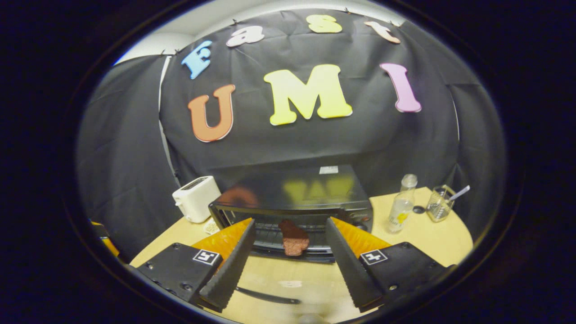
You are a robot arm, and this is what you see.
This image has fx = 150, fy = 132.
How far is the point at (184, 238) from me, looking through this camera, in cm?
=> around 39 cm
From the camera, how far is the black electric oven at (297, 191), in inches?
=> around 12 in
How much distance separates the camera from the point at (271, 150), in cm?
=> around 64 cm
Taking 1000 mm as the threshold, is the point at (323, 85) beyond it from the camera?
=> no
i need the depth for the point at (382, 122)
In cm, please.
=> around 50 cm
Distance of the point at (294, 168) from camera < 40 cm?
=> no
